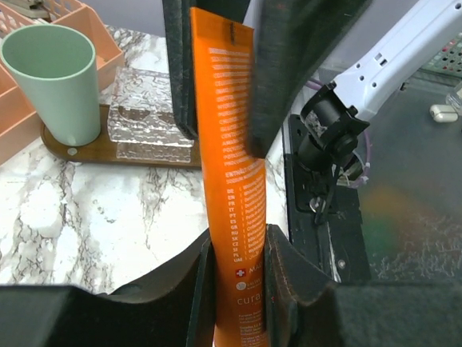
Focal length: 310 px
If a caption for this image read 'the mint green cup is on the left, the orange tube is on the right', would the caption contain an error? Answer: no
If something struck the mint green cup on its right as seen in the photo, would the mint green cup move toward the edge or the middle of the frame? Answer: the edge
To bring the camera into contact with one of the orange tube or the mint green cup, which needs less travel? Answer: the orange tube
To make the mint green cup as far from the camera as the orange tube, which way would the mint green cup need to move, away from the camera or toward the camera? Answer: toward the camera
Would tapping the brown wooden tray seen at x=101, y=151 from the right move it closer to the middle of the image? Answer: no
